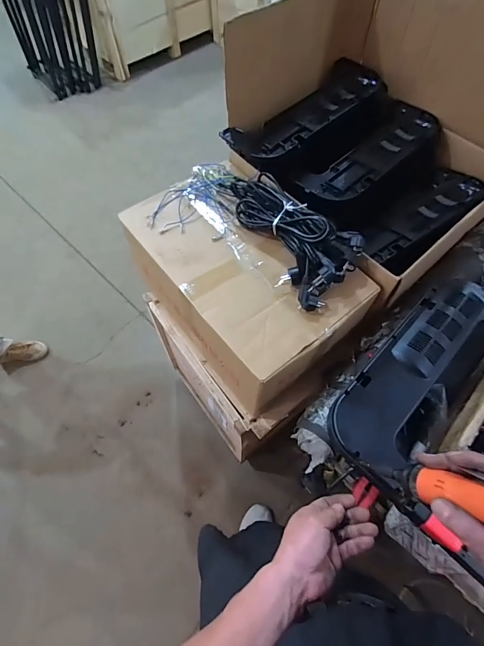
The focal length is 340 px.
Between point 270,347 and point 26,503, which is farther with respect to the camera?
point 26,503

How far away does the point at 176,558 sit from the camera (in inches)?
53.74

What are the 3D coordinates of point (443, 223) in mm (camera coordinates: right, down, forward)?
(498, -245, 833)

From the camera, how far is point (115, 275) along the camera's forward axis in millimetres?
2060

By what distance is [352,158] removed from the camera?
0.902 metres

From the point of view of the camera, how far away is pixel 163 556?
54.03 inches

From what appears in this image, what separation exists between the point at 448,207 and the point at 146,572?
1.673 metres

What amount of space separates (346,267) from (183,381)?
1.013 meters

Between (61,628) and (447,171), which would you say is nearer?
(447,171)

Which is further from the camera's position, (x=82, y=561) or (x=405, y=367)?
(x=82, y=561)

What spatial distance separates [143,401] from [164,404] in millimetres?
100

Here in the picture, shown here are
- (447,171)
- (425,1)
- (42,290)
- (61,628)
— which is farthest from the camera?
(42,290)

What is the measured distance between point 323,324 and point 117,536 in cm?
132.8

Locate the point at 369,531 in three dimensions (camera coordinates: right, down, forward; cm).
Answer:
(17.7, 28.8, 46.5)

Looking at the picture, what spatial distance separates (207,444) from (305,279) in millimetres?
987

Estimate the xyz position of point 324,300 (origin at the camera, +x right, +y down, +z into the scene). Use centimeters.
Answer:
(17.6, -4.7, 71.7)

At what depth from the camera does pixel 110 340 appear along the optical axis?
171.1 centimetres

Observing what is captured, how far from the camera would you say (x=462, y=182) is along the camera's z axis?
0.958m

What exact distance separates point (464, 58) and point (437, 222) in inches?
17.31

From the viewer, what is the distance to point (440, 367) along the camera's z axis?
0.668m

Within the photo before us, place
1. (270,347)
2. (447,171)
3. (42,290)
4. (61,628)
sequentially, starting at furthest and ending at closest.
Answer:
(42,290) → (61,628) → (447,171) → (270,347)

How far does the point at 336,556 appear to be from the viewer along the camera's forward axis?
0.469 m

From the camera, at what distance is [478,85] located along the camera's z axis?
88.2 centimetres
